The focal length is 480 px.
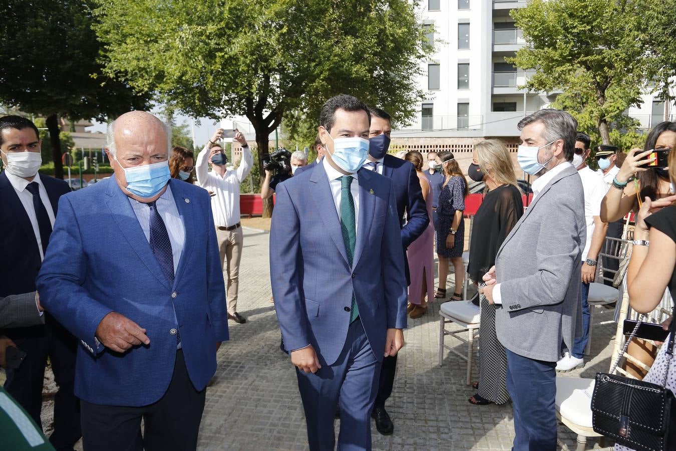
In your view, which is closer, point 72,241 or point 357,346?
point 72,241

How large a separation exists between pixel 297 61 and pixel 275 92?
176cm

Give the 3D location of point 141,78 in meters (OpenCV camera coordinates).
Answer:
(-6.64, -4.96, 16.39)

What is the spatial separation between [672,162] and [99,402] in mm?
2564

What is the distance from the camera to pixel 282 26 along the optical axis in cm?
1611

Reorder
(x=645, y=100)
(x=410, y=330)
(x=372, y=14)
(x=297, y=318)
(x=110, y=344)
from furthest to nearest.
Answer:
(x=645, y=100), (x=372, y=14), (x=410, y=330), (x=297, y=318), (x=110, y=344)

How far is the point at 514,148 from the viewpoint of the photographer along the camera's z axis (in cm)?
3369

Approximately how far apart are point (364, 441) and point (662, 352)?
4.70 ft

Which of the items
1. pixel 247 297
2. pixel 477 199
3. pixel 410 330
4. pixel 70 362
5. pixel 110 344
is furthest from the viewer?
pixel 477 199

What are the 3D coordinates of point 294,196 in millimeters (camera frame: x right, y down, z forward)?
(-215, -146, 2406)

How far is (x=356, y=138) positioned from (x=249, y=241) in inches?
448

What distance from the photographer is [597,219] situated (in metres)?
4.77

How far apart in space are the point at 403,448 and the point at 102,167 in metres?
64.4

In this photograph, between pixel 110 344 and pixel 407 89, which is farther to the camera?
pixel 407 89

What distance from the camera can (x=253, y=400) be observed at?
13.4 feet

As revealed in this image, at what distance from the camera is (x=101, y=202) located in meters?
2.08

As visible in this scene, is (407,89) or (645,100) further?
(645,100)

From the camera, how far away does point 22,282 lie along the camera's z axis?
9.48 feet

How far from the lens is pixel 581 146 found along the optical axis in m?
4.93

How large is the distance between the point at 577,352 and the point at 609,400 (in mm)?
2848

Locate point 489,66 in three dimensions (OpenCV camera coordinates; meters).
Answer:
(11.14, -11.65, 35.47)

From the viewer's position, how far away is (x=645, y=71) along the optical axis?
68.5ft

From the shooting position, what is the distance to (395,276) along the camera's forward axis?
2.62m
